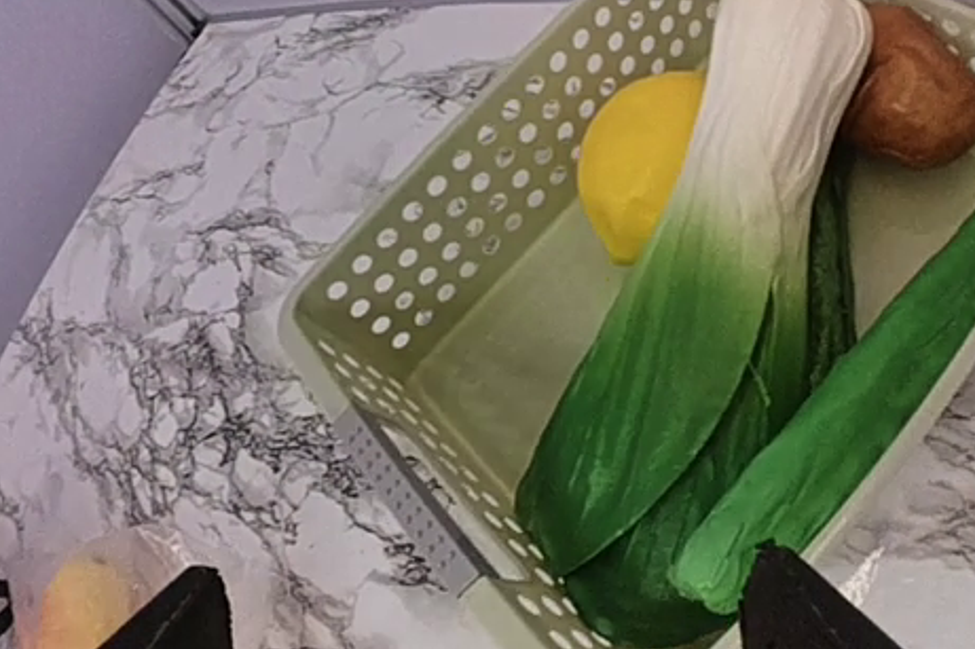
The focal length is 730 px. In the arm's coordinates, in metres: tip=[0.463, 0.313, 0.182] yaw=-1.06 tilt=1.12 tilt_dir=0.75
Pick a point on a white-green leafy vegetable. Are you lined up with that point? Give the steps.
White-green leafy vegetable: at (715, 265)
Going straight down, the gripper lands at: (676, 635)
Offset right in the picture ≈ 0.032 m
Offset up in the picture ≈ 0.107 m
Picture right, in the arm's axes = (cos(yaw), sin(yaw)) = (cos(-1.06), sin(-1.06)) = (0.489, -0.872)
Picture up, in the arm's axes = (-sin(yaw), cos(yaw)) = (0.872, 0.489)
Move = offset right × picture right + offset up × picture up = 0.032 × (0.489, -0.872) + 0.107 × (0.872, 0.489) = (0.109, 0.024) m
Goal = tip + move = (0.463, 0.313) + (0.109, 0.024) = (0.572, 0.337) m
Distance to move = √(0.109² + 0.024²) = 0.112 m
Lined up (within 0.02 m)? 0.112 ≥ 0.02, so no
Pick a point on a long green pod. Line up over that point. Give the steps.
Long green pod: at (891, 349)
Going straight down, the gripper lands at: (676, 635)
Offset right in the picture ≈ 0.079 m
Offset up in the picture ≈ 0.069 m
Picture right, in the arm's axes = (cos(yaw), sin(yaw)) = (cos(-1.06), sin(-1.06)) = (0.489, -0.872)
Picture up, in the arm's axes = (-sin(yaw), cos(yaw)) = (0.872, 0.489)
Move = offset right × picture right + offset up × picture up = 0.079 × (0.489, -0.872) + 0.069 × (0.872, 0.489) = (0.099, -0.035) m
Goal = tip + move = (0.463, 0.313) + (0.099, -0.035) = (0.562, 0.278) m
Distance to move = √(0.099² + (-0.035)²) = 0.105 m
Already lined up (within 0.02 m)? 0.105 ≥ 0.02, so no
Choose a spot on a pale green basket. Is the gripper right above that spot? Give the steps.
Pale green basket: at (451, 265)
Going straight down, the gripper lands at: (676, 635)
Offset right in the picture ≈ -0.083 m
Offset up in the picture ≈ 0.165 m
Picture right, in the arm's axes = (cos(yaw), sin(yaw)) = (cos(-1.06), sin(-1.06)) = (0.489, -0.872)
Picture up, in the arm's axes = (-sin(yaw), cos(yaw)) = (0.872, 0.489)
Move = offset right × picture right + offset up × picture up = -0.083 × (0.489, -0.872) + 0.165 × (0.872, 0.489) = (0.103, 0.153) m
Goal = tip + move = (0.463, 0.313) + (0.103, 0.153) = (0.566, 0.466) m
Distance to move = √(0.103² + 0.153²) = 0.184 m
Lined up (within 0.02 m)? 0.184 ≥ 0.02, so no
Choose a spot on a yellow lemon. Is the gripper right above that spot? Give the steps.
Yellow lemon: at (639, 159)
Going straight down, the gripper lands at: (676, 635)
Offset right in the picture ≈ 0.012 m, after correcting for the viewing angle (in raw pixels, the point is left of the landing spot)
Offset up in the picture ≈ 0.169 m
Picture right, in the arm's axes = (cos(yaw), sin(yaw)) = (cos(-1.06), sin(-1.06)) = (0.489, -0.872)
Picture up, in the arm's axes = (-sin(yaw), cos(yaw)) = (0.872, 0.489)
Move = offset right × picture right + offset up × picture up = 0.012 × (0.489, -0.872) + 0.169 × (0.872, 0.489) = (0.153, 0.072) m
Goal = tip + move = (0.463, 0.313) + (0.153, 0.072) = (0.616, 0.385) m
Distance to move = √(0.153² + 0.072²) = 0.169 m
Lined up (within 0.02 m)? 0.169 ≥ 0.02, so no
